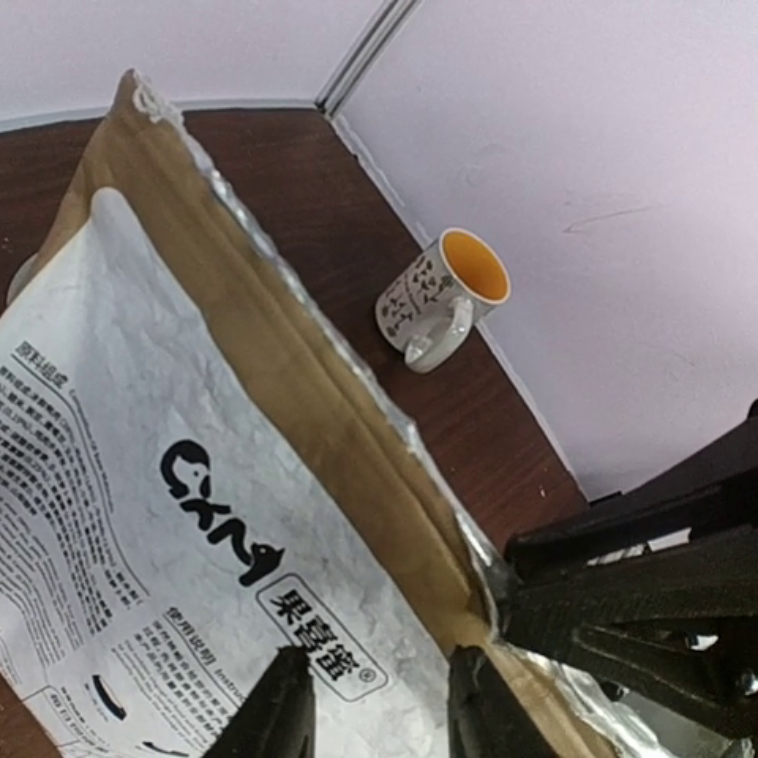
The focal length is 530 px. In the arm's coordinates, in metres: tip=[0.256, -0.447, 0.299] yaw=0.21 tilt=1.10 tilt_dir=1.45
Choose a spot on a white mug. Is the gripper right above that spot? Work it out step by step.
White mug: at (455, 283)
Spot straight below the gripper: (148, 675)
Gap right in the image ≈ 0.178 m
Gap up in the image ≈ 0.330 m
Image right, in the arm's axes = (cos(yaw), sin(yaw)) = (cos(0.21), sin(0.21)) = (0.978, 0.208)
Image up, in the arm's axes = (-sin(yaw), cos(yaw)) = (-0.208, 0.978)
Move = gap right · image right + gap up · image up = 0.178 · (0.978, 0.208) + 0.330 · (-0.208, 0.978) = (0.105, 0.360) m
Goal = tip + move = (0.256, -0.447) + (0.105, 0.360) = (0.361, -0.087) m
Distance to move = √(0.105² + 0.360²) = 0.375 m
Lined up (within 0.02 m)? 0.375 ≥ 0.02, so no
